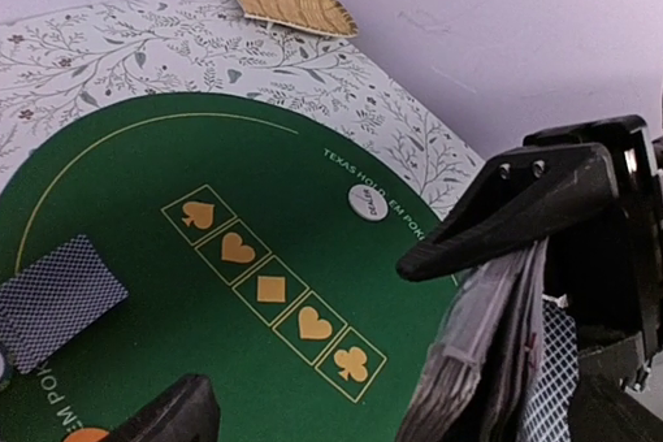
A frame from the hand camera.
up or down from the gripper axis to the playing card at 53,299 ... down
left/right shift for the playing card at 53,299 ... left: 233mm
